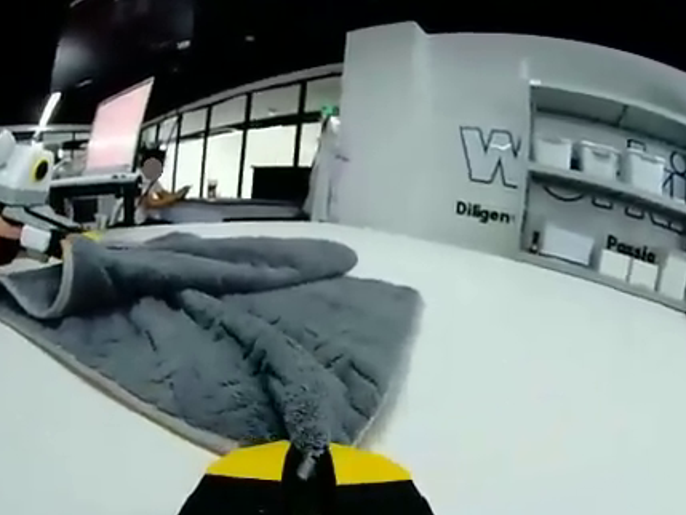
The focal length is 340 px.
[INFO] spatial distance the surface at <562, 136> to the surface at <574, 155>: 1.3 ft
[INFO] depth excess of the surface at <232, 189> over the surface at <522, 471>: 15.1 ft
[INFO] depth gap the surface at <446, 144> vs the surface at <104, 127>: 6.2 ft
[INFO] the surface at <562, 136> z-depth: 6.8 ft
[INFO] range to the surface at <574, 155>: 5.9 ft
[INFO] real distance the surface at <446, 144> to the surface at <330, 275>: 8.5 ft
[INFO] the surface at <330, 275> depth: 1.3 ft
